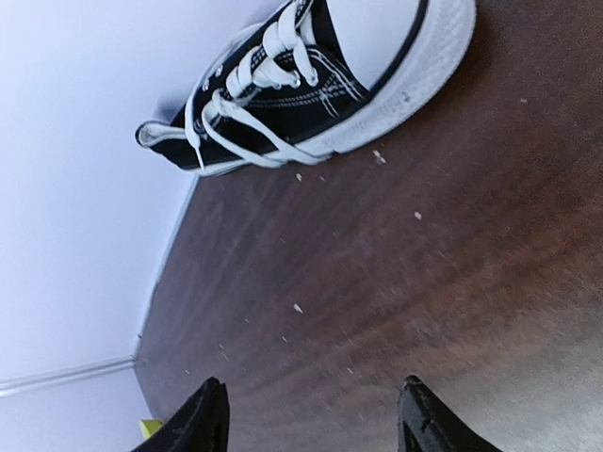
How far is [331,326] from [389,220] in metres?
0.076

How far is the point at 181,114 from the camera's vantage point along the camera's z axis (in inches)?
8.46

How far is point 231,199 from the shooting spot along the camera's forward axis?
255 mm

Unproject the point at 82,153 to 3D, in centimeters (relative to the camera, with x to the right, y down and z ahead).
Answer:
(-19.2, -6.0, 22.3)

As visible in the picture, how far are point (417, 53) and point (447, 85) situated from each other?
0.031m

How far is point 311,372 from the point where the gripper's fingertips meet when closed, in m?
0.121

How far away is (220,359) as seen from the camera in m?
0.304

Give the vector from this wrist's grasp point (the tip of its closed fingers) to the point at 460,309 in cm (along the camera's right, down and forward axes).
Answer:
(6.7, -1.7, 3.6)

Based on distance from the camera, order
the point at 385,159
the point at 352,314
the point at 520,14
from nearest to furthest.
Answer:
the point at 520,14
the point at 385,159
the point at 352,314

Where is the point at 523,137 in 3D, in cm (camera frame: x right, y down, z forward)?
(8.5, -3.4, 10.2)

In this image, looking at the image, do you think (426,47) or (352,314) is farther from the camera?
(352,314)

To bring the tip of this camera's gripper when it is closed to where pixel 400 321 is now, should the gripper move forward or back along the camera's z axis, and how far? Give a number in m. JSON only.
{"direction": "forward", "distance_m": 0.059}

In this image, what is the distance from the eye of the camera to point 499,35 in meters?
0.101

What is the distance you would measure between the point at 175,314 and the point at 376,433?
30.8 cm

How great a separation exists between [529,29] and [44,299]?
1.904ft

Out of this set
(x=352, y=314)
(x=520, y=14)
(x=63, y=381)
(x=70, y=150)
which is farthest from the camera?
(x=63, y=381)

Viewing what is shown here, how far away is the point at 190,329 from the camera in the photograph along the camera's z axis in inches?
13.87

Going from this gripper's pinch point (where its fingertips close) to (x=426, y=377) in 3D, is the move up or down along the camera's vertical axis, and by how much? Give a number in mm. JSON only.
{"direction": "down", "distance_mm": 23}

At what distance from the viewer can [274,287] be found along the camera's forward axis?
0.730 feet

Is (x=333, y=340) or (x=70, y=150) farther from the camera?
(x=70, y=150)

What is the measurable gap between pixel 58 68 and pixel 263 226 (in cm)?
19.1

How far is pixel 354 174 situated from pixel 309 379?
5.57 inches

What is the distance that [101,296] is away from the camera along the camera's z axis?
422 millimetres

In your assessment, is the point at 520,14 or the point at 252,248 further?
the point at 252,248

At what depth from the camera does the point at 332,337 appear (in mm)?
187

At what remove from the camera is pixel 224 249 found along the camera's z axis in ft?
0.884

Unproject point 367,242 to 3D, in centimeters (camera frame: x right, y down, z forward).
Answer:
(3.2, 0.9, 16.3)
